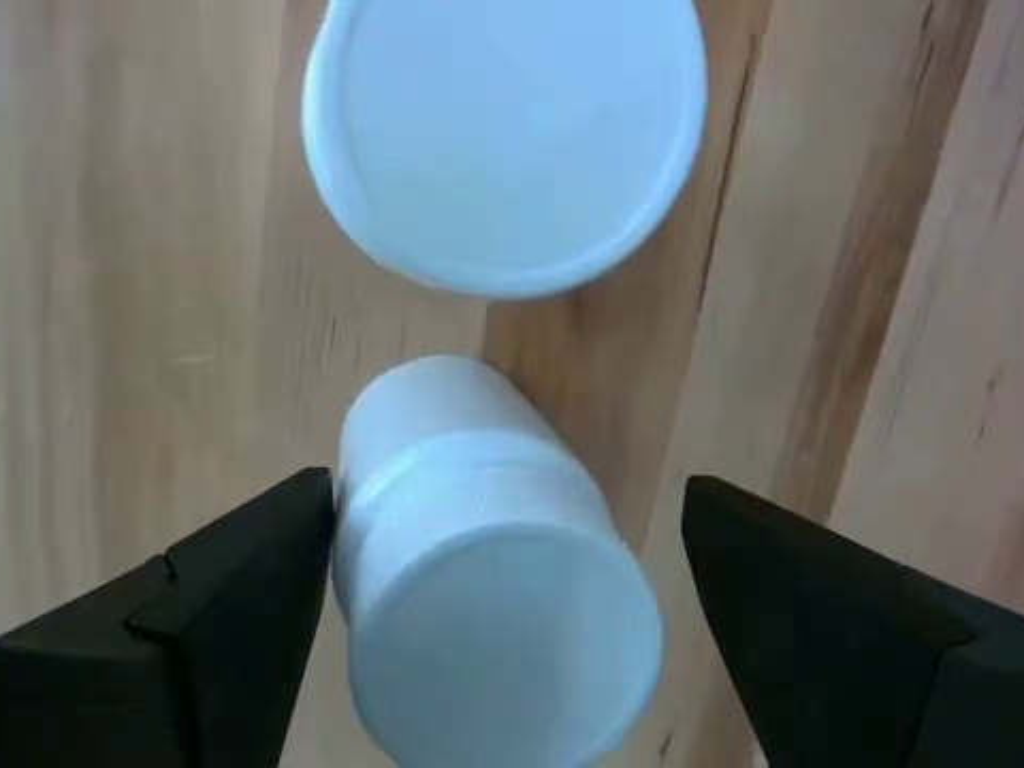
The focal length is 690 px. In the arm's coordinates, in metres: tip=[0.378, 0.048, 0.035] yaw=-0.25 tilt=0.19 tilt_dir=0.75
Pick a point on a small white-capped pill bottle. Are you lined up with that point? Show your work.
Small white-capped pill bottle: pixel (496, 577)
Going straight down, the gripper lands at: (521, 510)
Offset right in the image ≈ -0.010 m
Offset up in the image ≈ 0.007 m, ignoring height (the point only appears below the landing spot because of the viewpoint)
Image right, in the arm's axes = (cos(yaw), sin(yaw)) = (cos(-0.25), sin(-0.25)) = (0.969, -0.247)
Image up, in the arm's axes = (-sin(yaw), cos(yaw)) = (0.247, 0.969)
Move = offset right * image right + offset up * image up = -0.010 * (0.969, -0.247) + 0.007 * (0.247, 0.969) = (-0.008, 0.009) m
Goal = tip + move = (0.378, 0.048) + (-0.008, 0.009) = (0.370, 0.057) m
Distance to move = sqrt((-0.008)^2 + 0.009^2) = 0.012 m
Lined up (within 0.02 m)? 0.012 < 0.02, so yes
